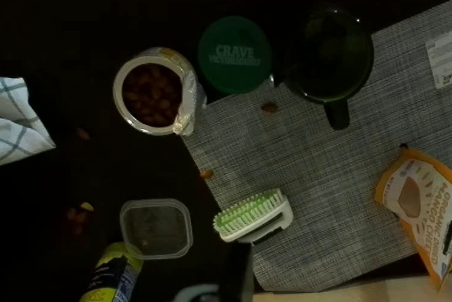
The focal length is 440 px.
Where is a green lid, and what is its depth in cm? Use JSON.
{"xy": [233, 47], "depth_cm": 51.4}
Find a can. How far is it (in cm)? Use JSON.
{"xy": [118, 267], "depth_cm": 57.4}
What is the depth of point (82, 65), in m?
0.516
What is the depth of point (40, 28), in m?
0.494
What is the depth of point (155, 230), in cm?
60.9
